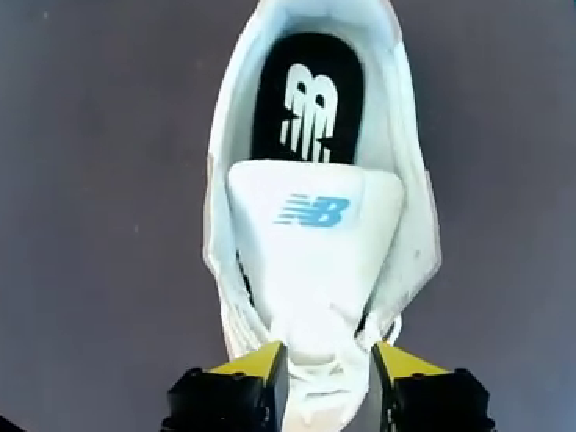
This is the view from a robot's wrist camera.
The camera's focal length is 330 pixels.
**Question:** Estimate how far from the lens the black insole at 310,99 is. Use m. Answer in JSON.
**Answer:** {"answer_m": 0.169}

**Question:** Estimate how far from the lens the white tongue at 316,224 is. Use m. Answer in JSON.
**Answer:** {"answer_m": 0.127}

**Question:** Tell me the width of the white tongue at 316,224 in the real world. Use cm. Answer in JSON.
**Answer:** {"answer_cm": 5.9}

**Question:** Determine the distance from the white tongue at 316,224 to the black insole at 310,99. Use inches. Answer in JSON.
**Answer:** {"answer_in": 3.1}

